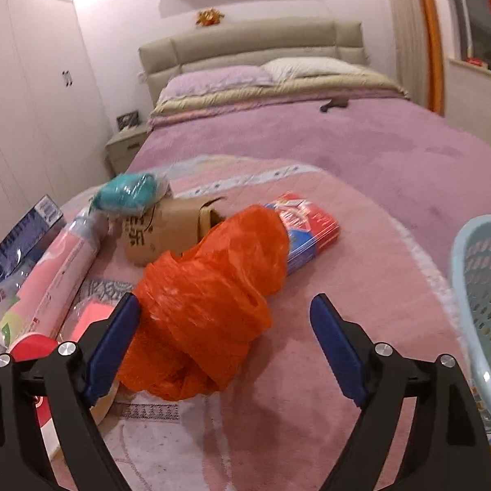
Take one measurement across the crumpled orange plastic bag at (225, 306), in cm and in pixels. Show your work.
Physical size ≈ 6.4 cm
Opposite edges: (139, 280), (272, 321)
Apparent size = √((272 - 139)² + (321 - 280)²) = 139 px
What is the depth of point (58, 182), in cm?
129.1
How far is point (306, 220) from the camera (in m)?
0.184
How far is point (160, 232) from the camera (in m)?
0.188
